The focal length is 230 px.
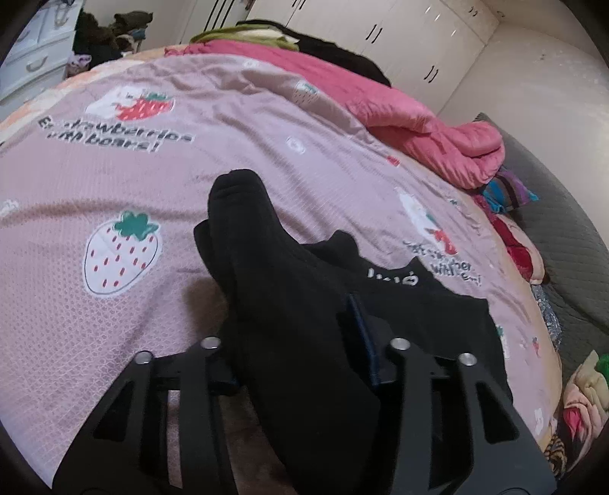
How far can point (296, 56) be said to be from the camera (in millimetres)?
603

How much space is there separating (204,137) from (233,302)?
235mm

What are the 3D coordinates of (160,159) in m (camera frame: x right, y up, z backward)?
(-0.150, 0.086, -0.200)

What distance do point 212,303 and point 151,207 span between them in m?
0.096

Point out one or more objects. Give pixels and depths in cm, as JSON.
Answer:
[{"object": "sheet", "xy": [114, 182], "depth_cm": 15.6}, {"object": "pink quilt", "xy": [437, 125], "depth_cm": 85.1}]

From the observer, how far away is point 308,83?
44.0 centimetres

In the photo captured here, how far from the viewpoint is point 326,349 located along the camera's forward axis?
8.9cm

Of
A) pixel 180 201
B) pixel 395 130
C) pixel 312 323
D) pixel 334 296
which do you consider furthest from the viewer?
pixel 395 130

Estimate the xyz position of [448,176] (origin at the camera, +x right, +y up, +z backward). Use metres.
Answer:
(0.660, 0.302, -0.897)

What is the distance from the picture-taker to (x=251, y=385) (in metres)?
0.078

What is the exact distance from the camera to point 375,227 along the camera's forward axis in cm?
30.9

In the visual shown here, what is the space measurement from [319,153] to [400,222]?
0.176 meters

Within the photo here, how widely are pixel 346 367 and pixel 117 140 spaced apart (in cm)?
30.5

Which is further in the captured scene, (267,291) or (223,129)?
(223,129)

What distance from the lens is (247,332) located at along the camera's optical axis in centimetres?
9.3

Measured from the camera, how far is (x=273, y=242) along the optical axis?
122 millimetres

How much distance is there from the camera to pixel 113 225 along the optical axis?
0.137m

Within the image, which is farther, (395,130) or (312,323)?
(395,130)
